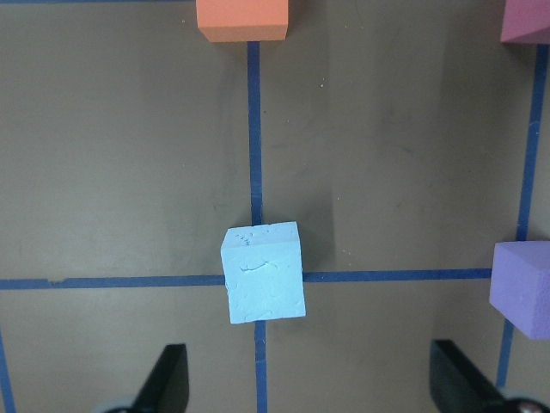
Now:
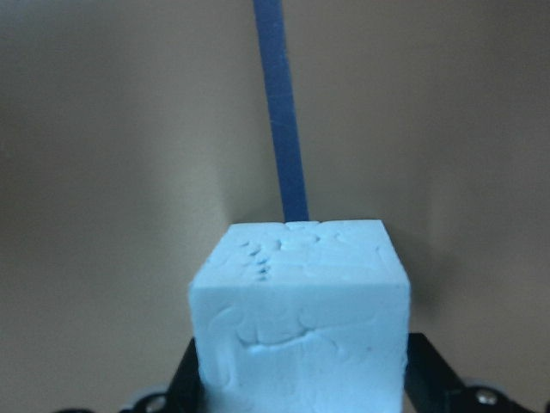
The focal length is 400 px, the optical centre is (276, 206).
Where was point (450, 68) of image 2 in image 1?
[30, 82]
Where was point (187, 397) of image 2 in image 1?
on the gripper
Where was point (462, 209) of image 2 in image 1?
[42, 148]
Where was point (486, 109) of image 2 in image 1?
[48, 103]
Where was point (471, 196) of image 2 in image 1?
[45, 142]
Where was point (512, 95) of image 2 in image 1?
[58, 98]
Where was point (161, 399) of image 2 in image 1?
on the gripper
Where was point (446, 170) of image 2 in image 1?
[33, 129]
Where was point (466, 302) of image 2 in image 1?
[48, 196]
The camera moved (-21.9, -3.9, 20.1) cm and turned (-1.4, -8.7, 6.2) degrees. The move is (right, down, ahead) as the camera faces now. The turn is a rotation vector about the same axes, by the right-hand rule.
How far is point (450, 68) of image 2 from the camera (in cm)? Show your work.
Match in image 1: (30, 82)
Lens distortion: small
Corrected for the turn = (30, 82) rotated by (1.4, 8.7, -6.2) degrees = (94, 104)
Disparity in x = 94 - 450 = -356 px
Pixels from centre = 94 - 276 = -182 px
Depth = (focal length * move right - pixels from centre * move ahead) / disparity = (400 * (-21.9) - (-182) * 20.1) / (-356) = (-8760 - (-3658.2)) / (-356) = -5101.8 / (-356) = 14.3 cm
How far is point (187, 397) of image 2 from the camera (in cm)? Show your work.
Match in image 1: it moves with the camera, so can't triangulate
Depth: about 11.3 cm
